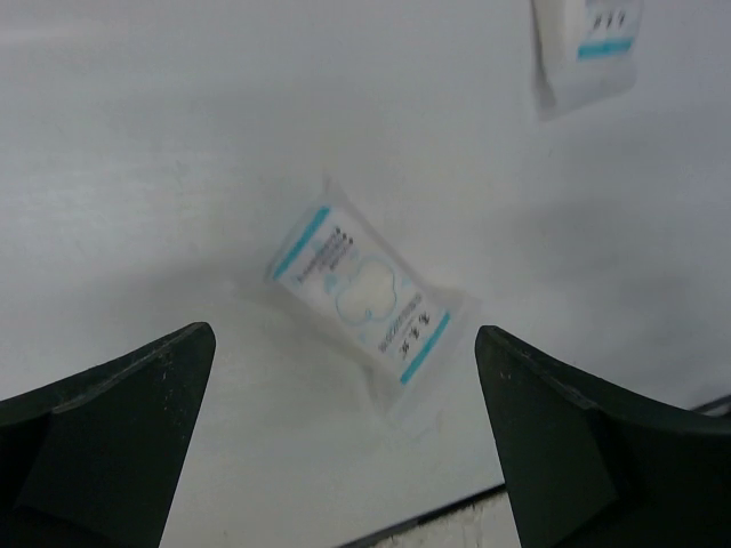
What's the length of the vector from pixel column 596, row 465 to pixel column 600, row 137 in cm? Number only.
41.3
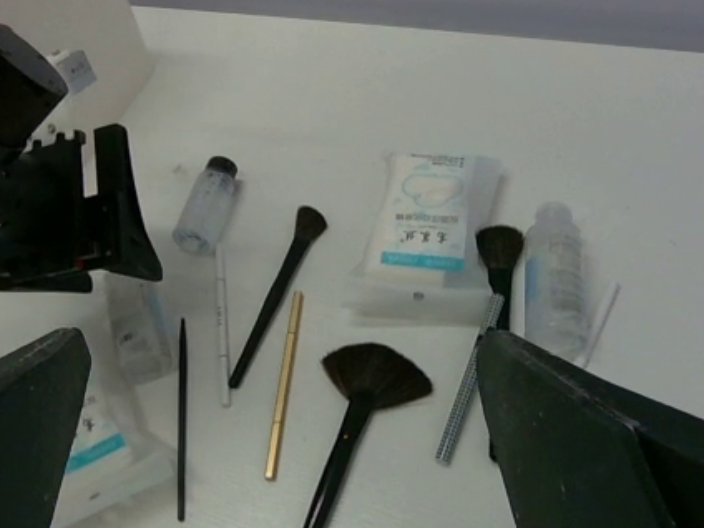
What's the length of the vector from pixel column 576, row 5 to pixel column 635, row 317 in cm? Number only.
35.8
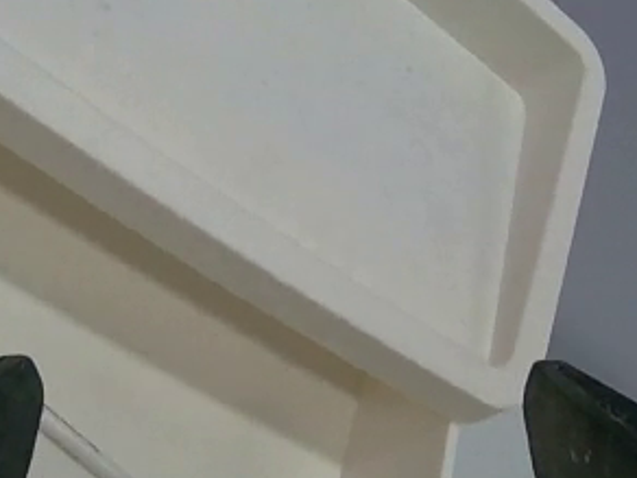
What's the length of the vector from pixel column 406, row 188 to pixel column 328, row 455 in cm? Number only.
11.5
